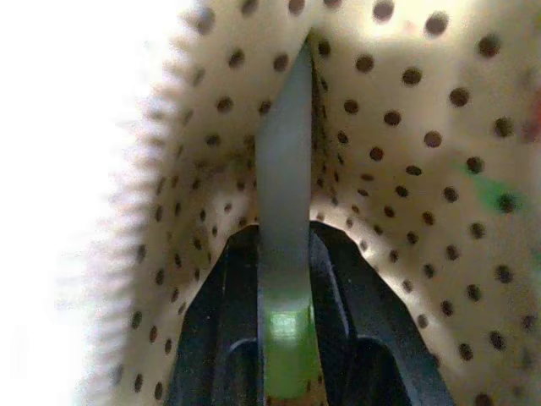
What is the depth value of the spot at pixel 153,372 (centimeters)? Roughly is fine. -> 8
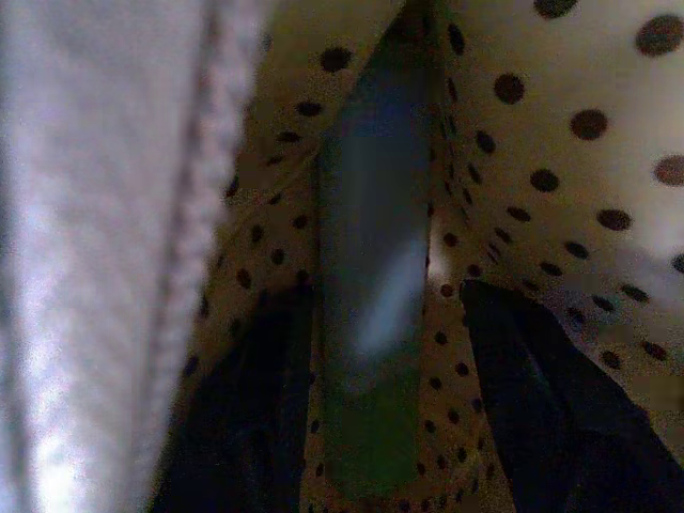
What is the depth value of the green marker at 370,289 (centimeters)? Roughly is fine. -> 10
